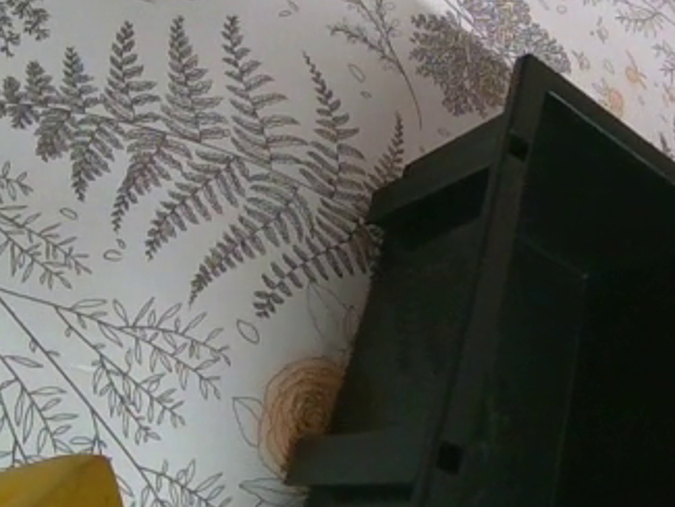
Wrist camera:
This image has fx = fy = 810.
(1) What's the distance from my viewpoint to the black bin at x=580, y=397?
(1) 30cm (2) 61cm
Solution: 1
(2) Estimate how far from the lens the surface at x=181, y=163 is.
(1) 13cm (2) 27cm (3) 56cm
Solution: 2
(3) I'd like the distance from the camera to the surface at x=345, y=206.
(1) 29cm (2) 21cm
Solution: 1
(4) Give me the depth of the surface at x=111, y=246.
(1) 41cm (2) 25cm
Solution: 2
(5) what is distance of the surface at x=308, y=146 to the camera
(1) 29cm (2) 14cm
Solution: 1
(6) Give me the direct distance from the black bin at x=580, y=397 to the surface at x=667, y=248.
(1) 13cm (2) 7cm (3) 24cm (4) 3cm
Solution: 2
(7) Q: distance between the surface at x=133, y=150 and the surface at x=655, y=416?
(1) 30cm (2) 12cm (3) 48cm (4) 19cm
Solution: 4
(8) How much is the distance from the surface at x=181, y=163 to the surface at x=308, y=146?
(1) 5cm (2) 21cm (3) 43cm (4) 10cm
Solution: 1
